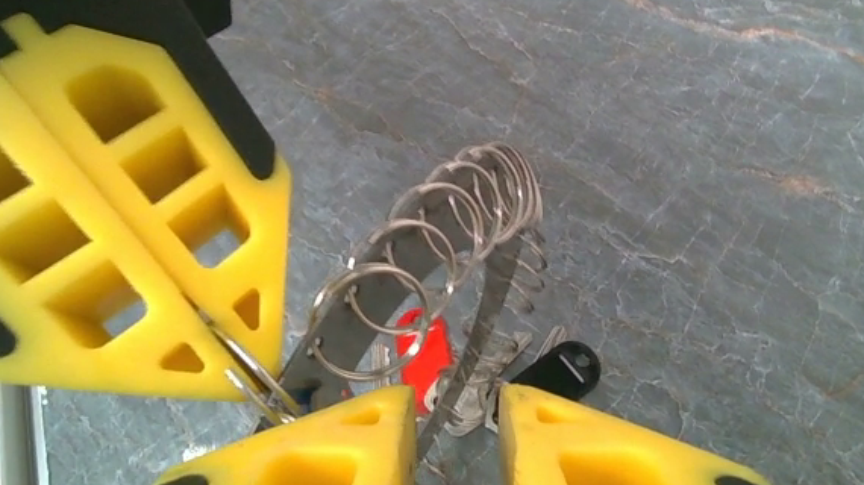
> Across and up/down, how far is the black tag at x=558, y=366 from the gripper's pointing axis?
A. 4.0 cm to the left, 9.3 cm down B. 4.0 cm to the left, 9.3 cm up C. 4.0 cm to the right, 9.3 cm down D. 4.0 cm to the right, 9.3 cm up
C
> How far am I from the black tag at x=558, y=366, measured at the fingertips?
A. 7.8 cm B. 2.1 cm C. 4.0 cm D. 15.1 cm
D
